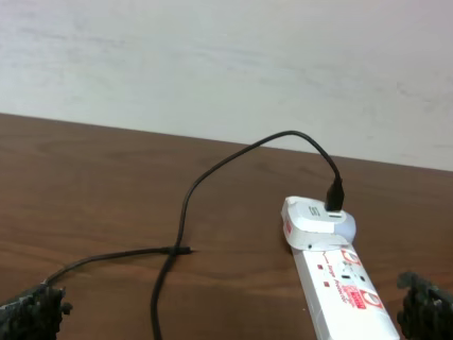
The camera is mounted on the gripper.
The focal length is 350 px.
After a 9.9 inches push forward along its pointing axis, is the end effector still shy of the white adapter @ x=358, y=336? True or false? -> False.
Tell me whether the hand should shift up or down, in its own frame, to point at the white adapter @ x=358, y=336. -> It's down.
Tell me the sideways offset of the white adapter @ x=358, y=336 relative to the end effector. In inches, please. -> 4.0 inches right, more or less.
